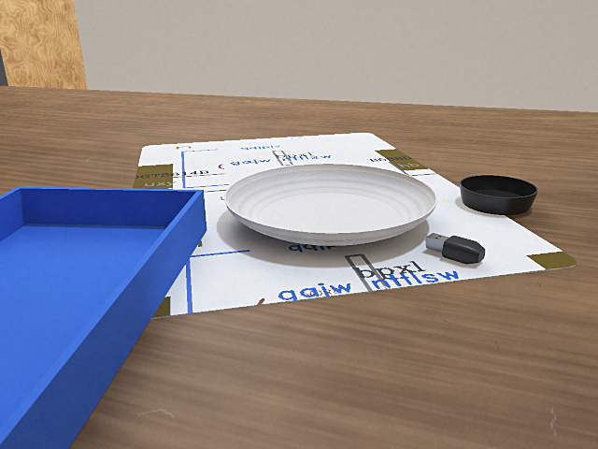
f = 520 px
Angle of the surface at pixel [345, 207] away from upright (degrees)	90
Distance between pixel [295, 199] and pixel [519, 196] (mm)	162
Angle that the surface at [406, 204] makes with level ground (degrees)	28
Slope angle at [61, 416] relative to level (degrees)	90
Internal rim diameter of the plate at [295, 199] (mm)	135
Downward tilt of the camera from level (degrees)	22
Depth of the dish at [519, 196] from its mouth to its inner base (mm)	11
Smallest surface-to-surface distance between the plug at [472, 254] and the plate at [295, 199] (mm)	9
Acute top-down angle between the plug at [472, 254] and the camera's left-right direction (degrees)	41
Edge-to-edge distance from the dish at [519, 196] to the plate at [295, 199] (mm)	29
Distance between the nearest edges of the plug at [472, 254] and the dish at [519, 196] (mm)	68
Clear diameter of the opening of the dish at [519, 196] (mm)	50
